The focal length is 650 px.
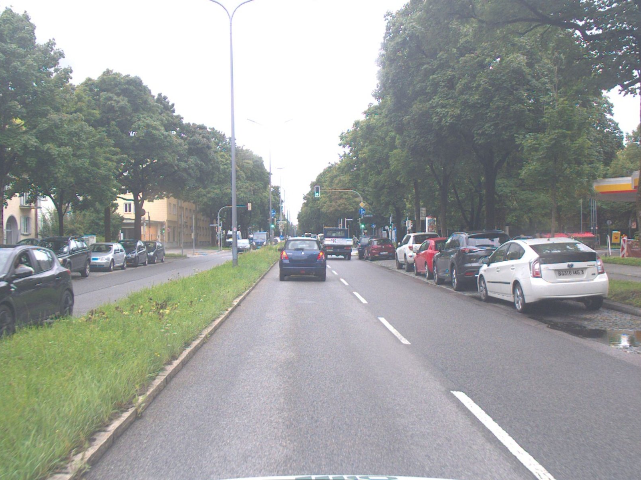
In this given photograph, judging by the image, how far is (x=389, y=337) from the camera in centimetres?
1000

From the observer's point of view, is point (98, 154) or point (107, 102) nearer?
point (98, 154)

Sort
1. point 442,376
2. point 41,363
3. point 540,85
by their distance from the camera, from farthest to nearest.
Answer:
point 540,85 → point 442,376 → point 41,363

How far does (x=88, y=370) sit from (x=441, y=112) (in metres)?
18.8

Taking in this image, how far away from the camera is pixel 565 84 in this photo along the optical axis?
16.7 metres

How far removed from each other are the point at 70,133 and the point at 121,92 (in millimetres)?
13596

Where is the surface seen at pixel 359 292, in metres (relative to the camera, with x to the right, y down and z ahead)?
(1.11, 1.43, 18.55)

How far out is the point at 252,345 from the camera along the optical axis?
9.16m

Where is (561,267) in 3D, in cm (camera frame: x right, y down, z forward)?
(489, 53, 1320)

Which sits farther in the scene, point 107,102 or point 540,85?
point 107,102

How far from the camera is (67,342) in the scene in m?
6.23

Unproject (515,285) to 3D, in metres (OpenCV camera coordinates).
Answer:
(4.26, 0.96, 14.23)

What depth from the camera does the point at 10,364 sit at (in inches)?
196

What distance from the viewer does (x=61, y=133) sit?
27.6 meters

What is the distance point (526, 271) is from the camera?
13617 millimetres

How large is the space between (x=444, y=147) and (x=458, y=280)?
8.44 meters

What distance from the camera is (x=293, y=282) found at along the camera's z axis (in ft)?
72.4

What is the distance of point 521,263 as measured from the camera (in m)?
13.9

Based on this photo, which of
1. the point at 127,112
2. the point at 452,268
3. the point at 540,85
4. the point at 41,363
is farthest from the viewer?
the point at 127,112

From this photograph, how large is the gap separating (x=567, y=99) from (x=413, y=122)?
5715mm

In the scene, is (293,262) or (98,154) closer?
(293,262)

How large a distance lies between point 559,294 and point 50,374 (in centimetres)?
1009

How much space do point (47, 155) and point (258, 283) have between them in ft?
38.3
